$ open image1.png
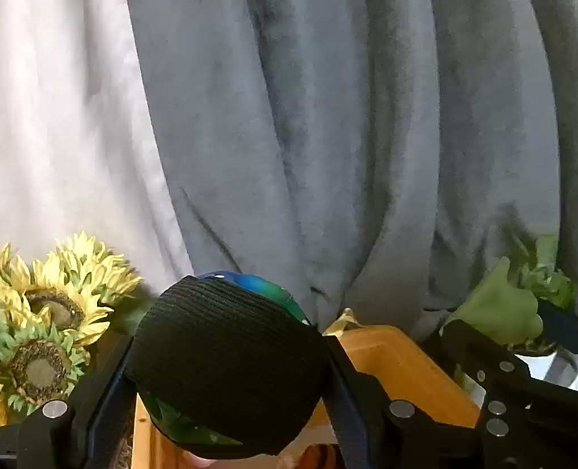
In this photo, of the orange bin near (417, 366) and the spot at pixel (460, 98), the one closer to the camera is the orange bin near (417, 366).
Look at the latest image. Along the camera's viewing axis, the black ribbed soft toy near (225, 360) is 8.1 cm out.
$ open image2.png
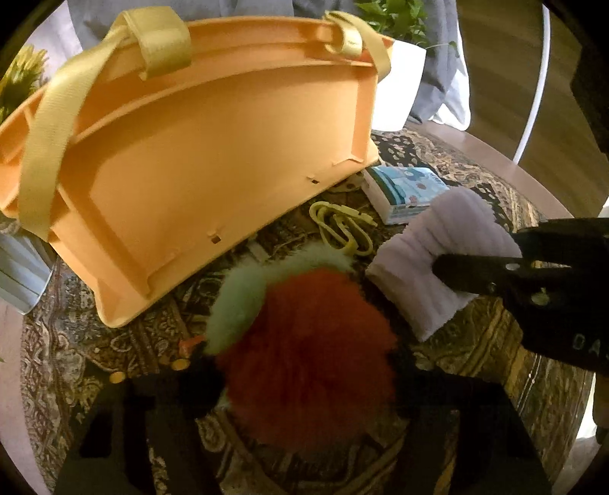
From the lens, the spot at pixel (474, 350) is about 11.1 cm away.
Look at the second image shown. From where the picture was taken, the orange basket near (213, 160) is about 11.7 cm away.
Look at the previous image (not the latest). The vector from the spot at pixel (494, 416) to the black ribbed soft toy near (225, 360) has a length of 8.9 cm.
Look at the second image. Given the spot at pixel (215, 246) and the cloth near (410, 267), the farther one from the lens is the spot at pixel (215, 246).
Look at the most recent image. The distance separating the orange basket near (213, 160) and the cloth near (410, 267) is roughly 12.1 cm.
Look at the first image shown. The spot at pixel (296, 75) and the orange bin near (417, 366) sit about 33.6 cm from each other.
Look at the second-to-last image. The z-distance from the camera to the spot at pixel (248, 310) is 8.9 cm.
